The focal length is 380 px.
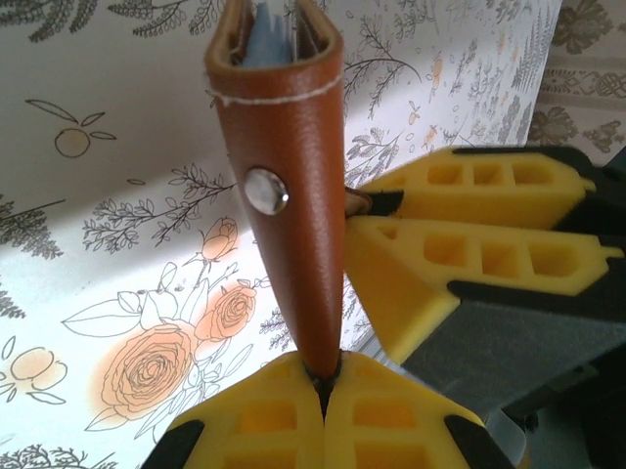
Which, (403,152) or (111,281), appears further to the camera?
(403,152)

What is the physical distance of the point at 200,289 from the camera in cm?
15.6

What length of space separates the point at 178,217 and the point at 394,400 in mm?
100

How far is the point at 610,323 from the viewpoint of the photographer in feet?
0.25

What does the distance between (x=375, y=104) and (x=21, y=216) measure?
175mm

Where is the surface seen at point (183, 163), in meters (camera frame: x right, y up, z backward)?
(-0.046, 0.025, -0.132)

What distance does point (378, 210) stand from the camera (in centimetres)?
10.9

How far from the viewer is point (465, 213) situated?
106 mm

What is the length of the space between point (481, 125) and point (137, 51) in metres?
0.35

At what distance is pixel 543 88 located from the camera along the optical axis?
1.893ft

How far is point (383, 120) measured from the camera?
0.750ft

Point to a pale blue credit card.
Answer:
(275,31)

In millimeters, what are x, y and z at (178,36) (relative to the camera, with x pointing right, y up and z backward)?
(-43, 61, -117)

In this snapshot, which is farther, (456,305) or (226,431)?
(456,305)

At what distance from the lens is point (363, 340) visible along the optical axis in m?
0.31

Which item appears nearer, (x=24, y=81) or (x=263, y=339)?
(x=24, y=81)

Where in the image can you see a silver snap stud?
(266, 190)

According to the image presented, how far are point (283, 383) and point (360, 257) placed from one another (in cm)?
4.2

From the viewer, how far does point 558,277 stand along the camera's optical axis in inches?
3.24
